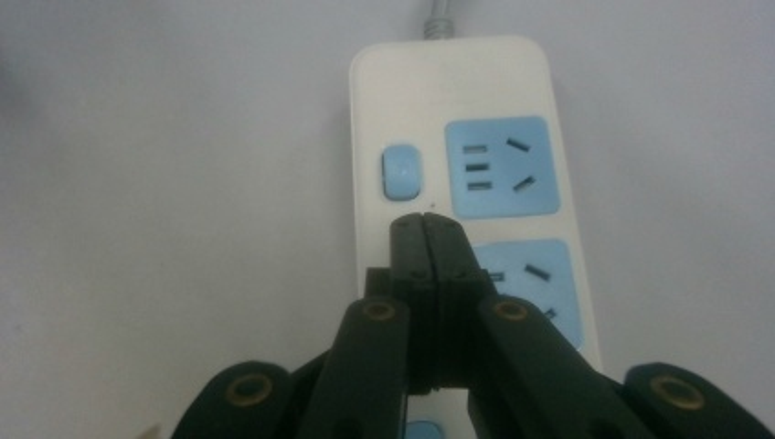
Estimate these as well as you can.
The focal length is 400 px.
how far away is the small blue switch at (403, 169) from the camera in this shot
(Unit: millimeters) About 130 mm.
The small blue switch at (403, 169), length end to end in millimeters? About 19 mm.
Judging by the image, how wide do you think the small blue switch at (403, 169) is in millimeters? About 12 mm.
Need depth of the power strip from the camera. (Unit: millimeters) About 132 mm.
